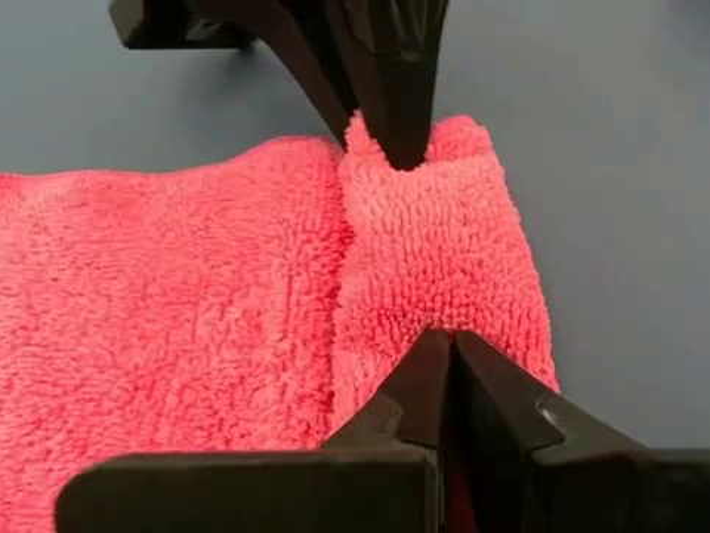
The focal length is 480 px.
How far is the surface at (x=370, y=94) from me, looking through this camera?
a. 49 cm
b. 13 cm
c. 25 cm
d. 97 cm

b

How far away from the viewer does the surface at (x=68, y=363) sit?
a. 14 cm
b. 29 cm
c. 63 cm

a

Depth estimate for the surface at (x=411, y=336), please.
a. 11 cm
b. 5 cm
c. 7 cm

a

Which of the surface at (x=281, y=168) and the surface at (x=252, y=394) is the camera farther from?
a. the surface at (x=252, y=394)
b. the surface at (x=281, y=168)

b

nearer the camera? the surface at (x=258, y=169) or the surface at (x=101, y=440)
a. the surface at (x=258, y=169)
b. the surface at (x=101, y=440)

b

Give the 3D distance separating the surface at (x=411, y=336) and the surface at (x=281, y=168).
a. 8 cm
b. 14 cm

a

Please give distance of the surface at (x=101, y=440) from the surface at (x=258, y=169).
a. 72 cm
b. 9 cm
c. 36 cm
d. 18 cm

b

